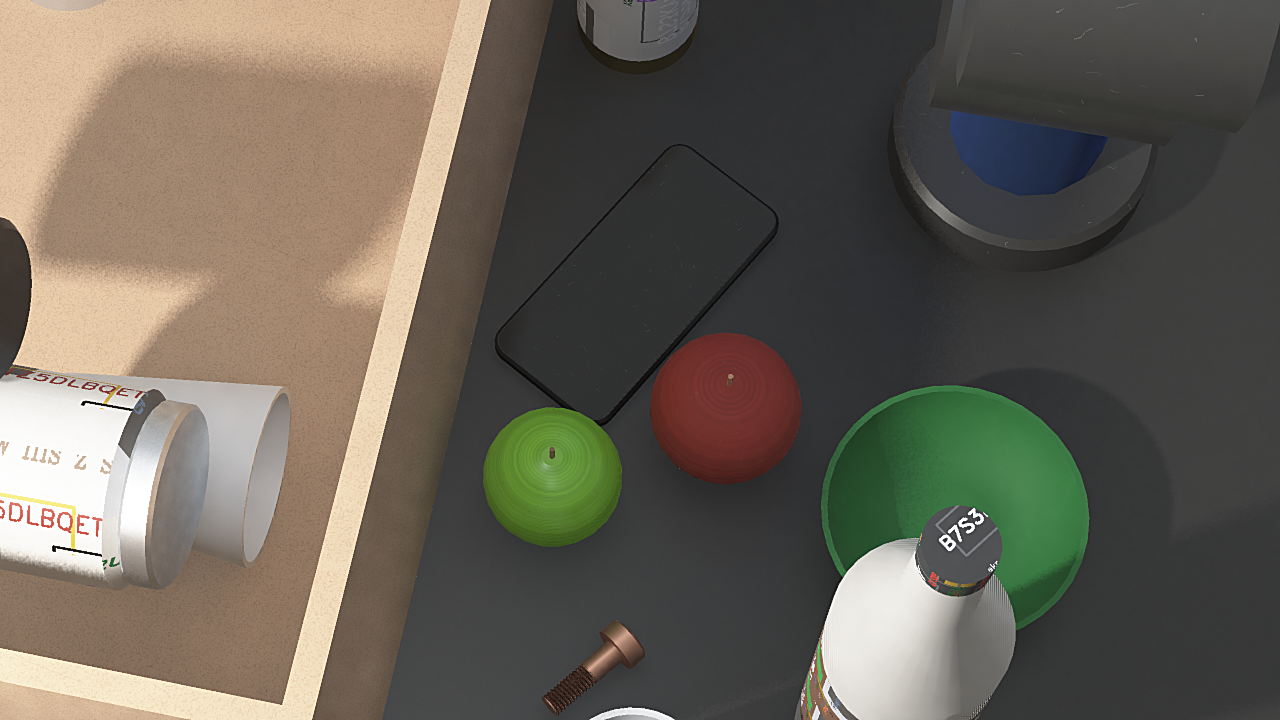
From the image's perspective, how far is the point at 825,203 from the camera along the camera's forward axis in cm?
134.2

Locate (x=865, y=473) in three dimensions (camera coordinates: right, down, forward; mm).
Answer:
(109, 55, 1276)

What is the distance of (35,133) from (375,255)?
18.7cm

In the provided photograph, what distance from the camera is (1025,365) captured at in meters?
1.313

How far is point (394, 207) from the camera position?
4.371 ft

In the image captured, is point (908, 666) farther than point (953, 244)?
No

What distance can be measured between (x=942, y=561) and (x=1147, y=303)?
406 mm

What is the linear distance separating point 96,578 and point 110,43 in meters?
0.348

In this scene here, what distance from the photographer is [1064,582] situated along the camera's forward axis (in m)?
1.235

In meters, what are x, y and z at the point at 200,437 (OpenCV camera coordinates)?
(-0.195, 0.034, 1.166)

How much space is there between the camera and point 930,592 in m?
0.982

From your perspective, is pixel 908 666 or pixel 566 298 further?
pixel 566 298

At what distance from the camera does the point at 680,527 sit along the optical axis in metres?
1.278

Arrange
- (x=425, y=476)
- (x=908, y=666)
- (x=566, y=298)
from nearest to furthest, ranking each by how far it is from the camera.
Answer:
(x=908, y=666) < (x=425, y=476) < (x=566, y=298)

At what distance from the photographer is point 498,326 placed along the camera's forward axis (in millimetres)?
1314

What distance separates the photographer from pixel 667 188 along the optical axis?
52.52 inches

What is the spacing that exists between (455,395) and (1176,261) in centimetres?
37.2
